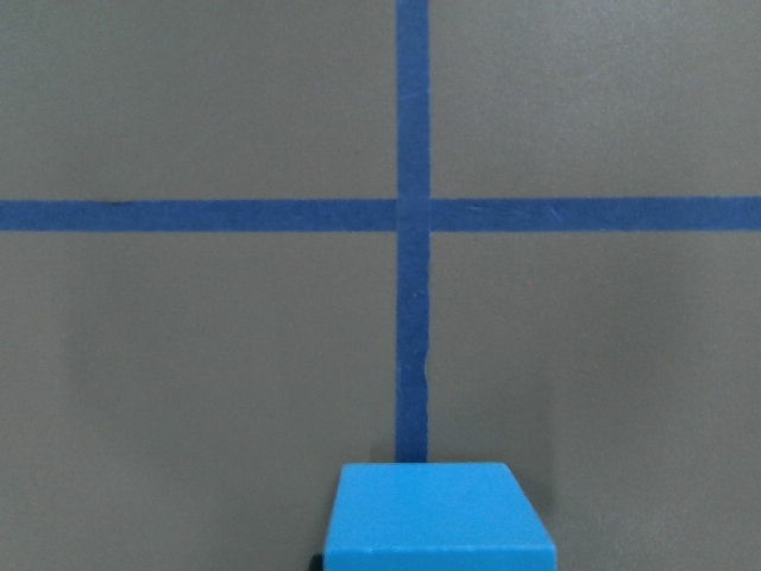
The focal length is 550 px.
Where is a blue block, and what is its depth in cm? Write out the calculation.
Position in the image: (402, 516)
Edge pixels: (332, 516), (538, 516)
Size in the image = 538 - 332 = 206 px
Real size ~ 4.5 cm
Depth = focal length * real size / size in the image = 550 * 4.5 / 206 = 12.0 cm
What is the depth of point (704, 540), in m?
0.161
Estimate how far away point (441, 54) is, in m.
0.167
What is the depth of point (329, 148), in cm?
17.0
